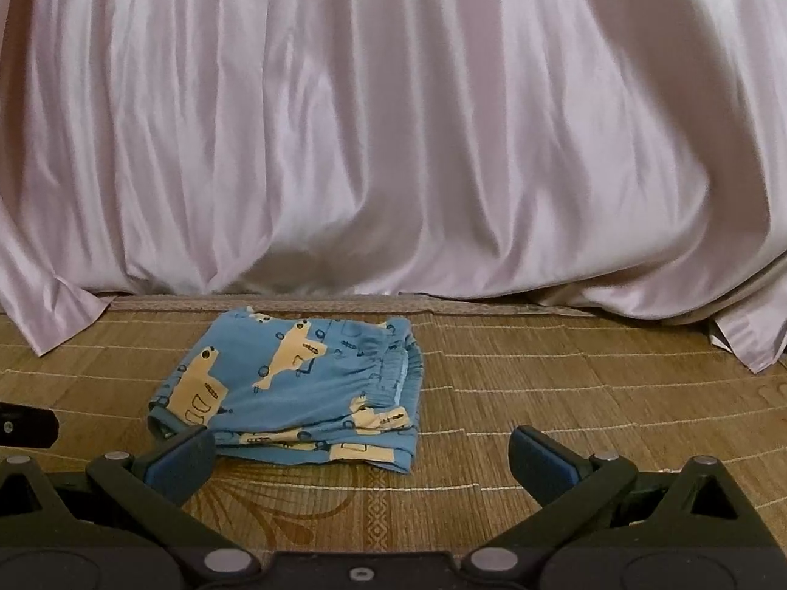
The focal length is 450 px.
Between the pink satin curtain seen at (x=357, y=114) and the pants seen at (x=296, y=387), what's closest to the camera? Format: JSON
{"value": "pants"}
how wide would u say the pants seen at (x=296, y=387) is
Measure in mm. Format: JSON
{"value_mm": 194}
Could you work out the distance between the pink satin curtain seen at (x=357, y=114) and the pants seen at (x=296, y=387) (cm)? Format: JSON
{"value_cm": 29.7}
